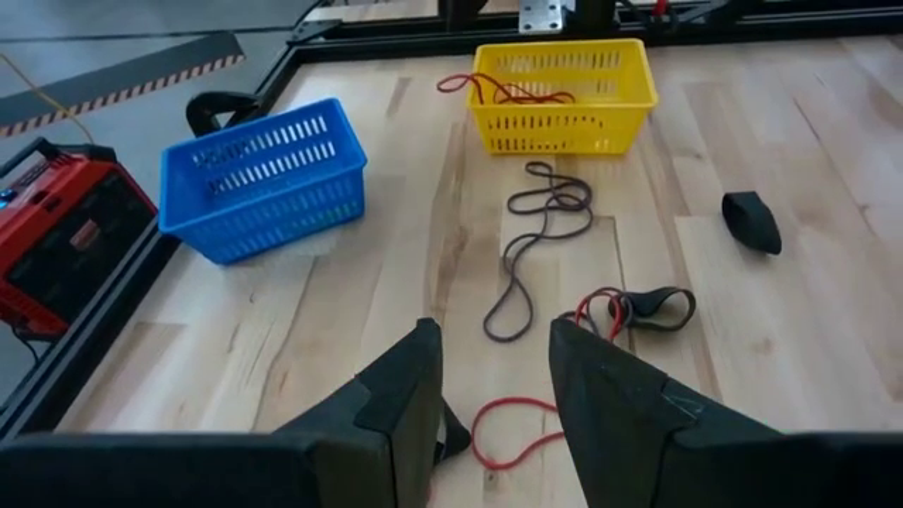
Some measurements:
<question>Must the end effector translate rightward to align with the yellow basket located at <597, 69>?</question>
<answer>yes</answer>
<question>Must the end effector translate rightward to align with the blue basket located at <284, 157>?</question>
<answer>no</answer>
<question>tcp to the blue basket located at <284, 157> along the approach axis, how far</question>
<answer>32.9 cm</answer>
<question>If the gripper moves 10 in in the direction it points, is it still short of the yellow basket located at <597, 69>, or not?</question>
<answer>yes</answer>
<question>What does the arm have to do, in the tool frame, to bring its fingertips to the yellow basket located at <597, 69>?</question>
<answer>right 12.6 cm, then up 7.7 cm, then forward 38.2 cm</answer>
